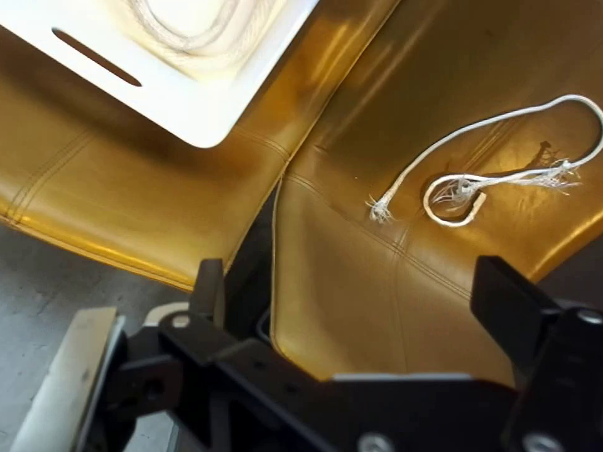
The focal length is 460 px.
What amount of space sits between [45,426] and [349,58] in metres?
0.549

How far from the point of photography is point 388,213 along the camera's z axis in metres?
0.661

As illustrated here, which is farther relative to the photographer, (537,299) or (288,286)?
(288,286)

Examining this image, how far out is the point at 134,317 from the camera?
59.7 centimetres

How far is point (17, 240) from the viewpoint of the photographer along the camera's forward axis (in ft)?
1.782

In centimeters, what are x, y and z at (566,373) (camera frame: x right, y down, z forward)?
(5.0, 2.8, 9.1)

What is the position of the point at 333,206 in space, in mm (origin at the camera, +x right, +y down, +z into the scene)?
(42, -27, 622)

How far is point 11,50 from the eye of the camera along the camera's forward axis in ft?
1.510

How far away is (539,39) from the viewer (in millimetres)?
566

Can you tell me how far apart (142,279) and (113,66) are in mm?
310

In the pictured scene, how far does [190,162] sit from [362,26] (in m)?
0.256

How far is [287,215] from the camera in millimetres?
572

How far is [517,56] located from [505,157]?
0.419 ft

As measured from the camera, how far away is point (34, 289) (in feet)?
1.694

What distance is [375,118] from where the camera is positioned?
60.4 cm

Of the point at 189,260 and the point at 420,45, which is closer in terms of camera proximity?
the point at 189,260

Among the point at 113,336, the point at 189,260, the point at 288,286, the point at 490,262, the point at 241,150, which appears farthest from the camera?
the point at 241,150

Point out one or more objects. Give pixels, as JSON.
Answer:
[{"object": "white rope", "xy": [507, 179]}]
